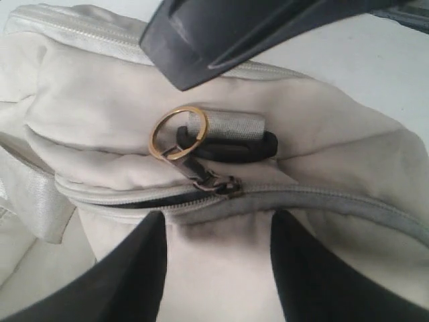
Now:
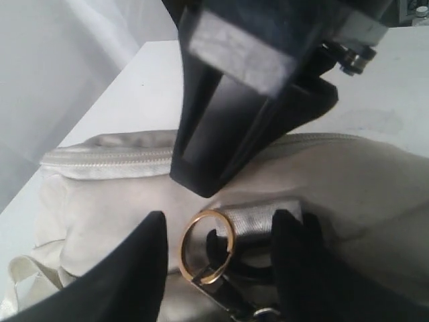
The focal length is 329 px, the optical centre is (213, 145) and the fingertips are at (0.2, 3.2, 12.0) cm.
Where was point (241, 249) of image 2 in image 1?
[207, 142]
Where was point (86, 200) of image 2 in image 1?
[66, 66]
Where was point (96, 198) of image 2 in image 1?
[77, 67]
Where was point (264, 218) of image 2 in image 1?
[233, 125]
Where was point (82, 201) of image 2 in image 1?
[63, 66]
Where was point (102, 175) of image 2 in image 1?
[88, 46]
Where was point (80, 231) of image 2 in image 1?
[55, 94]
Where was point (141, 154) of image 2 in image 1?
[131, 37]
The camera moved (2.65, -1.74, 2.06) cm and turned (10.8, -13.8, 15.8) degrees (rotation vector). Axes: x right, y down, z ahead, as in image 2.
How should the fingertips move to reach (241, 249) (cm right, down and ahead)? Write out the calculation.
In image 1: (207, 142)
Lens distortion: small
Without the rotation = (207, 142) rotated by (-10.8, 13.8, -15.8) degrees = (295, 195)
Parallax in x = 295 - 241 = 54 px
Pixels from centre = 295 - 213 = 82 px
Depth = (focal length · move right - pixels from centre · move ahead) / parallax = (329 · 2.65 - 82 · 2.06) / 54 = (871.85 - 168.92) / 54 = 702.93 / 54 = 13.0 cm
Right of the camera = (x - centre x) · depth / focal length = (241 - 213) · 13.0 / 329 = 1.1 cm
Down from the camera = (y - centre y) · depth / focal length = (249 - 145) · 13.0 / 329 = 4.1 cm
From the fingertips = (right, down, depth) - fingertips = (1.1, 4.1, 13.0) - (0.2, 3.2, 12.0) = (0.9, 0.9, 1.0) cm
Between the fingers? maybe
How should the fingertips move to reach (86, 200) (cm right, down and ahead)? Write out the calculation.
In image 1: (66, 66)
Lens distortion: small
Without the rotation = (66, 66) rotated by (-10.8, 13.8, -15.8) degrees = (148, 161)
Parallax in x = 148 - 86 = 62 px
Pixels from centre = 148 - 213 = -65 px
Depth = (focal length · move right - pixels from centre · move ahead) / parallax = (329 · 2.65 - (-65) · 2.06) / 62 = (871.85 - (-133.9)) / 62 = 1005.75 / 62 = 16.2 cm
Right of the camera = (x - centre x) · depth / focal length = (86 - 213) · 16.2 / 329 = -6.3 cm
Down from the camera = (y - centre y) · depth / focal length = (200 - 145) · 16.2 / 329 = 2.7 cm
From the fingertips = (right, down, depth) - fingertips = (-6.3, 2.7, 16.2) - (0.2, 3.2, 12.0) = (-6.5, -0.5, 4.2) cm
Between the fingers? no
